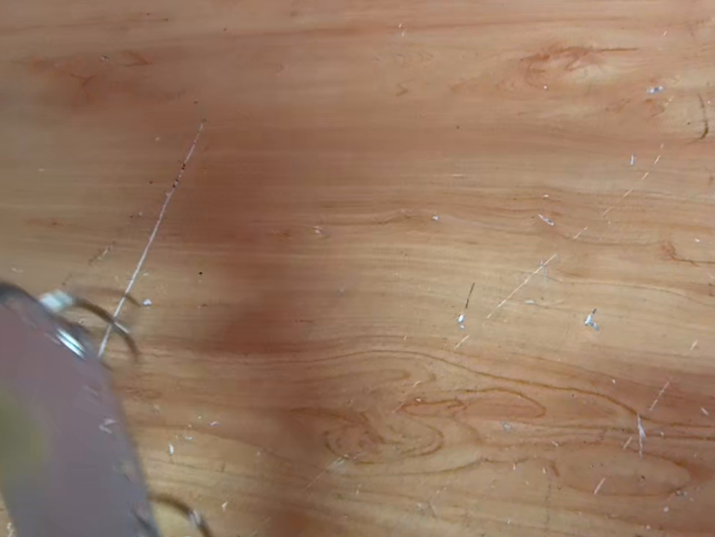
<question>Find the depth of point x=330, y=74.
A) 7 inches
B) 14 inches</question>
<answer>B) 14 inches</answer>
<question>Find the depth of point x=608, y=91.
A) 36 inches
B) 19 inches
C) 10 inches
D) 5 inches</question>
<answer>C) 10 inches</answer>
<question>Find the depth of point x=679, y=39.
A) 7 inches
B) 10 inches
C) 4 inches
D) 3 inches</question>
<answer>B) 10 inches</answer>
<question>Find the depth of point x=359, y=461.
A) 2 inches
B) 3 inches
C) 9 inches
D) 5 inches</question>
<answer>C) 9 inches</answer>
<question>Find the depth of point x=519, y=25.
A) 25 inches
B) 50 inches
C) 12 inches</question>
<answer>C) 12 inches</answer>
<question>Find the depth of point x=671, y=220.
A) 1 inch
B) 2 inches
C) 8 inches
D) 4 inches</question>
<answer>C) 8 inches</answer>
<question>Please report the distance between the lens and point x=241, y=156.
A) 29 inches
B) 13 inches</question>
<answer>B) 13 inches</answer>
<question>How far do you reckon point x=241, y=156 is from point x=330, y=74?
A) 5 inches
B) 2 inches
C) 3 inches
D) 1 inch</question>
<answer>C) 3 inches</answer>
